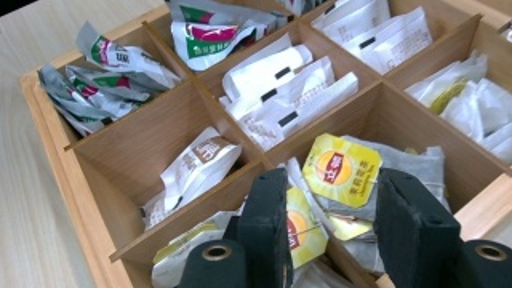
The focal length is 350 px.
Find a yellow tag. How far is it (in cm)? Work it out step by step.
Pixel: (341, 168)
Edge pixels: (331, 197), (351, 143)
Apparent span = √((351 - 331)² + (197 - 143)²) = 58 px
Actual span ≈ 2.6 cm
Distance = focal length × actual span / apparent span = 350 × 2.6 / 58 = 15.7 cm
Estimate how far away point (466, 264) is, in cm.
6.6
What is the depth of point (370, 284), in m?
0.12
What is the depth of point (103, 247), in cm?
13.7
